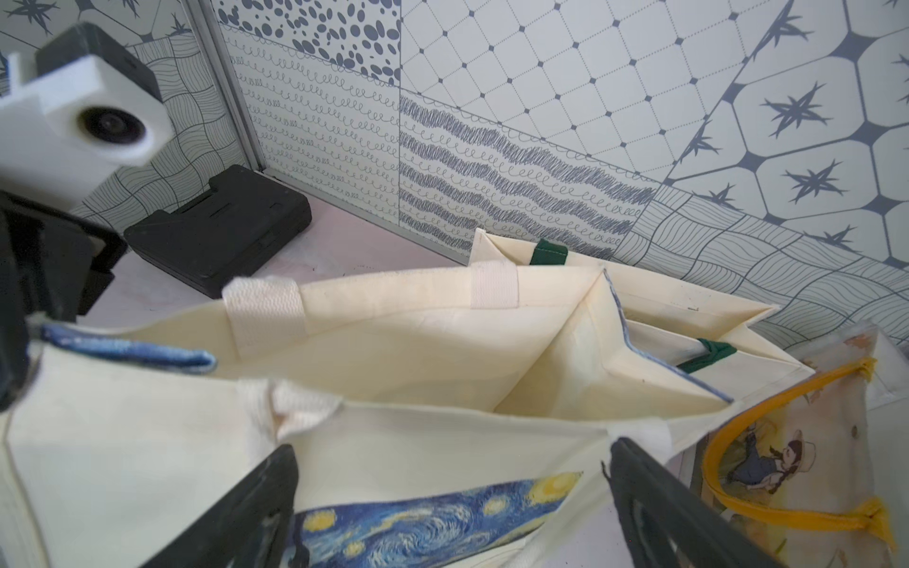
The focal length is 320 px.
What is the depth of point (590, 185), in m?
0.473
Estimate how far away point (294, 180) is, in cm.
75.9
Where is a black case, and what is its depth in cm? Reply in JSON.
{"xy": [213, 241], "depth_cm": 52.2}
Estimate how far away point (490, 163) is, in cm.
51.7
